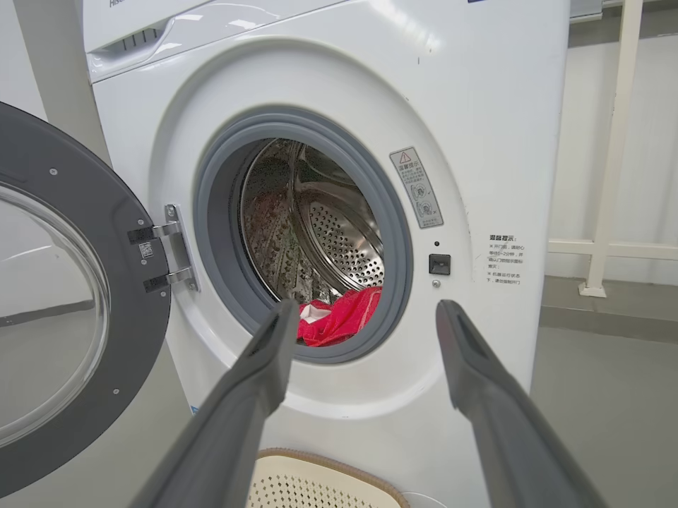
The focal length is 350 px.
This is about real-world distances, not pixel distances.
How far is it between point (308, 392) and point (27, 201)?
414 millimetres

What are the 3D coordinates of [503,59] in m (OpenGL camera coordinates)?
(0.123, 0.146, -0.250)

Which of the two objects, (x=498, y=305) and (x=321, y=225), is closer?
(x=498, y=305)

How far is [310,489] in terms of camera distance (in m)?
0.52

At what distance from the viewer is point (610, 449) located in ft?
1.90

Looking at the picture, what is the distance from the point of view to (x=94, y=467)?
2.317 ft

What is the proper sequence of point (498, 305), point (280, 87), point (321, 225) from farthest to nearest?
point (321, 225)
point (280, 87)
point (498, 305)

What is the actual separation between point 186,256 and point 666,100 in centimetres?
116.7

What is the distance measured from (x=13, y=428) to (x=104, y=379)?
0.326 ft

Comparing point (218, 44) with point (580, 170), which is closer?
point (218, 44)

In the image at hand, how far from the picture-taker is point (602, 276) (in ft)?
3.26

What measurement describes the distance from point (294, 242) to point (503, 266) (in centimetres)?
56.7

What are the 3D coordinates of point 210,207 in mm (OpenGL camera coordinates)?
(-178, 64, -489)

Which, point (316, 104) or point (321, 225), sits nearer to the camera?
point (316, 104)

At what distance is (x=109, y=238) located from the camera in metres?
0.45

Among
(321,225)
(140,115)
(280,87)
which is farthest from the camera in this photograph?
(321,225)

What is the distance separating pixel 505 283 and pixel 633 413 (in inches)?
24.50

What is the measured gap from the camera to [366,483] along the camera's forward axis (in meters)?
0.47

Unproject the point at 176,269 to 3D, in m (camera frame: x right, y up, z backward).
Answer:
(-0.242, -0.024, -0.528)

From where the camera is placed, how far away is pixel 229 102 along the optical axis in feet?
1.32

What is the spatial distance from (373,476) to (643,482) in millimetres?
453

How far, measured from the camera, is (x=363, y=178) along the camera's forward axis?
35.3 cm

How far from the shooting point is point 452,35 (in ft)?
0.86
